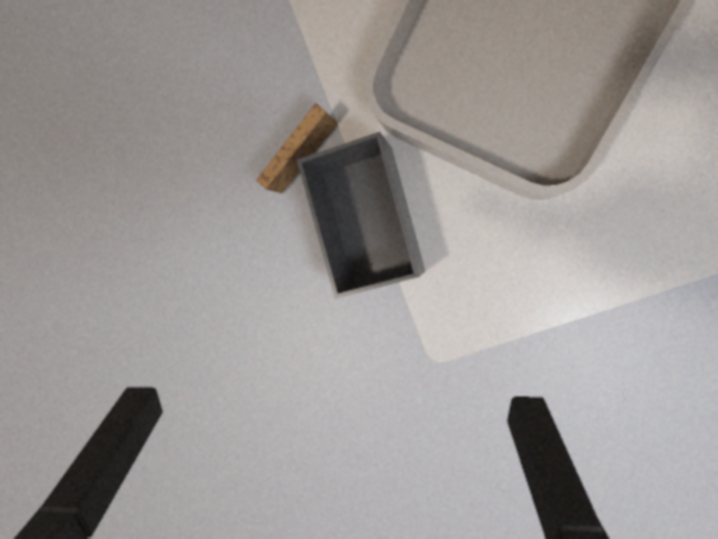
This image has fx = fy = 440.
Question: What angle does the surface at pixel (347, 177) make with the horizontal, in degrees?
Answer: 0

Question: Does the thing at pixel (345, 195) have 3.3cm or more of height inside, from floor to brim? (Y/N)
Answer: Y.

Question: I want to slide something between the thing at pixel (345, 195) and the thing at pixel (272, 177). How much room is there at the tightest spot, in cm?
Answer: 1.3

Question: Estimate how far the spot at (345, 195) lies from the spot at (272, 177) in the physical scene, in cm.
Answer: 5.5

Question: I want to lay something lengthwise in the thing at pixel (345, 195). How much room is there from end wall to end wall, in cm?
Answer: 8.9

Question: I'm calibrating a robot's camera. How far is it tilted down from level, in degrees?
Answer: 77

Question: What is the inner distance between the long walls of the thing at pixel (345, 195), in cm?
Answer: 5.2

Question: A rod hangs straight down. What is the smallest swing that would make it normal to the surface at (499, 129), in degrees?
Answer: 0

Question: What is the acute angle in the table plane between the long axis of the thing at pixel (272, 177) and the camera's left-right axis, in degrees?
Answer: 48

